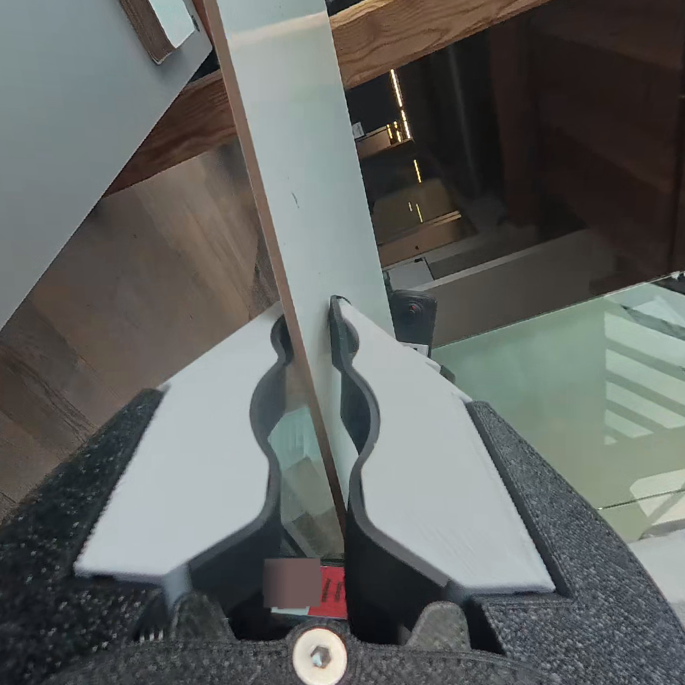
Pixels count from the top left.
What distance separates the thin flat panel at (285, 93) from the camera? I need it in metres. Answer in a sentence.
From where the picture was taken, the thin flat panel at (285, 93) is about 0.14 m away.

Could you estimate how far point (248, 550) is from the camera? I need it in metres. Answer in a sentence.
In camera coordinates, point (248, 550) has a depth of 0.07 m.

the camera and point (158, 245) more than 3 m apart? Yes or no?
no

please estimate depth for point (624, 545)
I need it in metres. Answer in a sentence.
The distance from the camera to point (624, 545) is 0.07 m.

